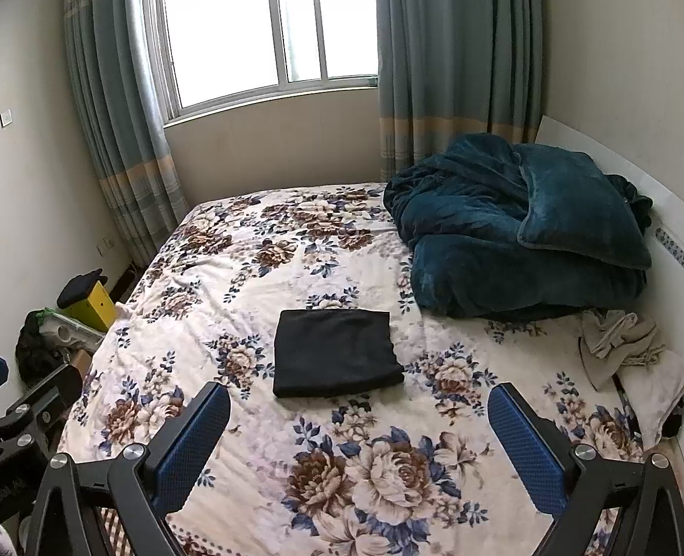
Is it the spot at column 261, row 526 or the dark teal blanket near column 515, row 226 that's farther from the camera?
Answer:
The dark teal blanket near column 515, row 226
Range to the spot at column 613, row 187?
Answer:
58 cm
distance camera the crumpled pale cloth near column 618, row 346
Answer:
53 cm
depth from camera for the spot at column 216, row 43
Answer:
129 cm
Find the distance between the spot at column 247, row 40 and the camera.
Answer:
130 cm
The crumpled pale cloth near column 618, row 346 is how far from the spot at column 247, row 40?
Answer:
206 cm
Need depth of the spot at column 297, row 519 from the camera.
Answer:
44 cm
